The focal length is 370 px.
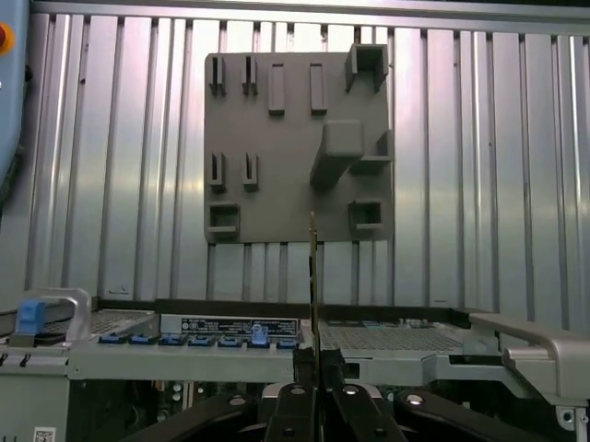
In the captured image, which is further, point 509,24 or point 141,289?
point 509,24

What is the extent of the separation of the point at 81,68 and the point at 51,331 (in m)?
0.316

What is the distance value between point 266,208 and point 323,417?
0.291 m

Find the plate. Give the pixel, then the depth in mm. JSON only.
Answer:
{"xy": [295, 147], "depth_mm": 407}

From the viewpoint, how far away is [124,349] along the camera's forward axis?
0.765ft

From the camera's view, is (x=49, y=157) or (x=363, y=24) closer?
(x=49, y=157)

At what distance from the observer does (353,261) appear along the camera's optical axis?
1.329ft

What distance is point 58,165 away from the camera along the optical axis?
40.8cm

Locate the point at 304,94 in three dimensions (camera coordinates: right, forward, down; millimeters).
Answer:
(11, 412, -149)

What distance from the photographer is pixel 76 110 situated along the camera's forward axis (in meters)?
0.414

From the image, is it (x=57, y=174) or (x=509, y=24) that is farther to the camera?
(x=509, y=24)

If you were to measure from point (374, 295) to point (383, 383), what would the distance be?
183 mm

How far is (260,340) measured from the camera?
25.5cm

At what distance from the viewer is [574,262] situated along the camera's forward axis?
40.9 cm

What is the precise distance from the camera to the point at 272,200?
1.318 feet

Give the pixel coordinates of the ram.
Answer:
(313, 276)

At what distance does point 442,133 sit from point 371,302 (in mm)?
212

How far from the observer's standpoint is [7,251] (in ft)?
1.296

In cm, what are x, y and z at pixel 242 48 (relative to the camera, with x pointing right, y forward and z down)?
(-6.1, 42.6, -20.8)
